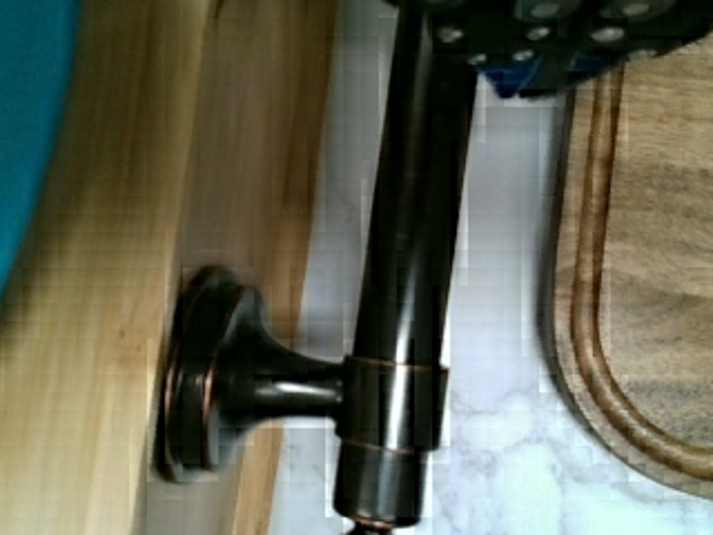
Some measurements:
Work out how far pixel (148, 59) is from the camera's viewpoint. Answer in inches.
That's 5.2 inches.

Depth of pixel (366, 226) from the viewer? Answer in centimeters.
Close to 25.5 centimeters.

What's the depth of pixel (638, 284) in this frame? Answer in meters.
It's about 0.231 meters away.

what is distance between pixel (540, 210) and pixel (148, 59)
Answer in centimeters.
16.0 centimeters or so.

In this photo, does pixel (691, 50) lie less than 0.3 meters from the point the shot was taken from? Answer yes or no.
yes

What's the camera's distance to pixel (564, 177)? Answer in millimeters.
Looks like 238 millimeters.

